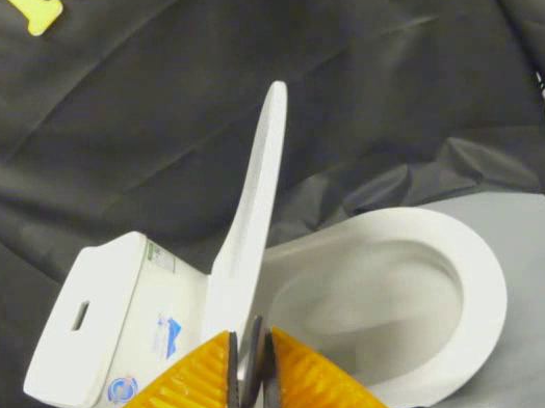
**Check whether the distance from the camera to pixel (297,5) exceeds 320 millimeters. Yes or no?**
yes

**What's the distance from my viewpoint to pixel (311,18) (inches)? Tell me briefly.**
The camera sees pixel (311,18) at a depth of 28.0 inches.

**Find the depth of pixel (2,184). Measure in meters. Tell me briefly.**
The estimated depth of pixel (2,184) from the camera is 0.977 meters.

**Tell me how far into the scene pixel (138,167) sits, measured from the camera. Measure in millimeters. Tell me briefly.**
In this image, the depth of pixel (138,167) is roughly 1012 millimeters.

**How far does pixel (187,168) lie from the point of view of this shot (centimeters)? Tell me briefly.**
The estimated depth of pixel (187,168) from the camera is 103.1 centimeters.

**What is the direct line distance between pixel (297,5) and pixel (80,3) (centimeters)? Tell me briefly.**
Between pixel (297,5) and pixel (80,3), the distance is 55.5 centimeters.

